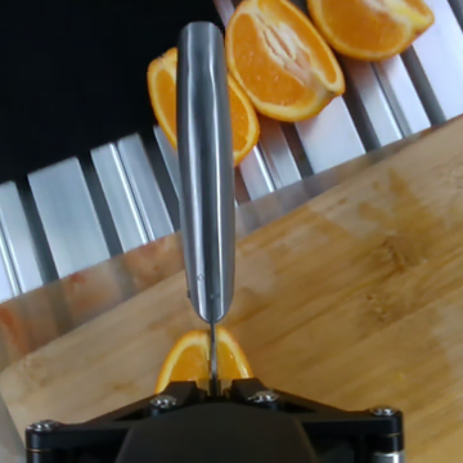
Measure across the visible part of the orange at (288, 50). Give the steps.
Physical size: about 5.1 cm
Opposite edges: (241, 85), (316, 31)
Apparent size = sqrt((316 - 241)^2 + (85 - 31)^2) = 92 px
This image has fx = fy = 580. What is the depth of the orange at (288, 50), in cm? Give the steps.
Depth = focal length * physical size / apparent size = 580 * 5.1 / 92 = 32.2 cm
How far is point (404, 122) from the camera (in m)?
0.338
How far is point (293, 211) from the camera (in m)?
0.317
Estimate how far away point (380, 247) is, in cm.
31.0
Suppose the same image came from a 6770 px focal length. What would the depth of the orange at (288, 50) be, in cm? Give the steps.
Depth = focal length * physical size / apparent size = 6770 * 5.1 / 92 = 375.3 cm
